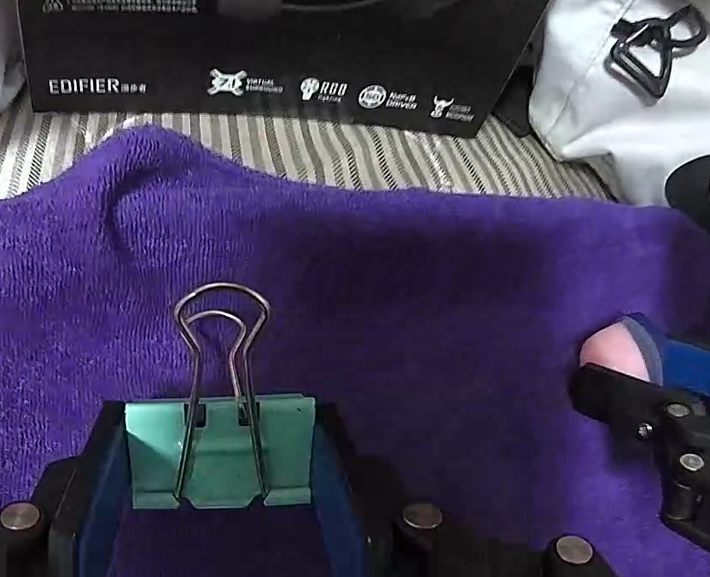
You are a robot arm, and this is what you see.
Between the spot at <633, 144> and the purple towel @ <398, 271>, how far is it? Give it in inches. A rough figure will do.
6 in.

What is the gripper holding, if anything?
It has a green binder clip between its jaws.

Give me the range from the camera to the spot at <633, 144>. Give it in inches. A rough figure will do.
9 in.

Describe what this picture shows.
A black and blue gripper has a green binder clip between its jaws above a purple towel, with another black and blue mechanism at the right and a black Edifier box and a white bag on striped fabric behind.

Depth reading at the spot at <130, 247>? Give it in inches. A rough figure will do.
5 in.

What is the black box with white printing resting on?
It is resting on striped fabric.

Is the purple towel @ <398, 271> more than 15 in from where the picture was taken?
Nope.

